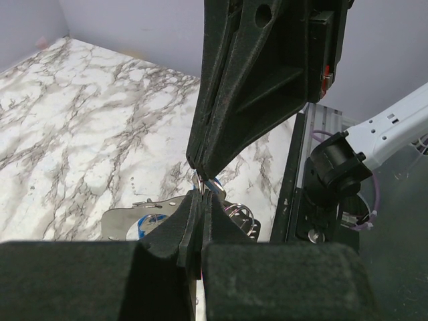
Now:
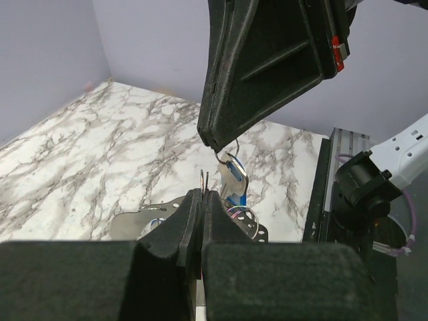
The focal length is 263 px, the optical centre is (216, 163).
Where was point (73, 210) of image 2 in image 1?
[32, 187]
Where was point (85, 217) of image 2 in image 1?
[47, 196]
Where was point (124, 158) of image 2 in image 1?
[88, 130]
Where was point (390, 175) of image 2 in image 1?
[364, 157]
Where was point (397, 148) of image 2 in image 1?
[373, 131]
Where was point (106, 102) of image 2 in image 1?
[65, 63]
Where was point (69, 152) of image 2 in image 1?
[23, 120]
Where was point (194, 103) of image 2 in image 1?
[166, 69]
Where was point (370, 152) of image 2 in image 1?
[346, 133]
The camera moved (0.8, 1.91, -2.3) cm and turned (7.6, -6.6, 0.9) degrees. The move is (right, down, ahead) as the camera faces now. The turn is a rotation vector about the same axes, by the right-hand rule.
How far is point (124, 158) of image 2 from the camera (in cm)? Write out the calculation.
Match in image 1: (88, 130)
Lens distortion: small
Corrected for the turn = (88, 130) rotated by (-7.6, 6.6, -0.9) degrees = (124, 167)
Shift in y = 167 - 158 = 9 px, too small to triangulate
Depth ≈ 60.7 cm
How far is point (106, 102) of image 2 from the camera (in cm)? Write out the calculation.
Match in image 1: (65, 63)
Lens distortion: small
Corrected for the turn = (65, 63) rotated by (-7.6, 6.6, -0.9) degrees = (107, 107)
Shift in y = 107 - 102 = 5 px, too small to triangulate
Depth ≈ 77.8 cm
